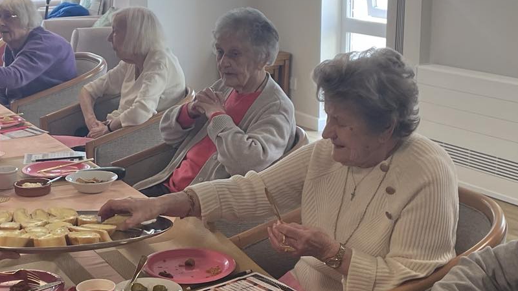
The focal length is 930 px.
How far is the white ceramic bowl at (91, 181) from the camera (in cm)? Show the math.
Edges: (66, 179), (117, 176)
Real span ≈ 15.2 cm
Span in pixels = √((117 - 66)² + (179 - 176)²) = 51 px
Depth = focal length × real span / span in pixels = 930 × 15.2 / 51 = 277.2 cm
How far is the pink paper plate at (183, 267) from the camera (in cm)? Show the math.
Edges: (144, 263), (234, 269)
Real span ≈ 21.4 cm
Span in pixels = √((234 - 144)² + (269 - 263)²) = 90 px
Depth = focal length × real span / span in pixels = 930 × 21.4 / 90 = 221.1 cm
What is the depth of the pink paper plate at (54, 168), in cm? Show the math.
Edges: (22, 169), (96, 166)
Real span ≈ 23.6 cm
Span in pixels = √((96 - 22)² + (169 - 166)²) = 74 px
Depth = focal length × real span / span in pixels = 930 × 23.6 / 74 = 296.6 cm
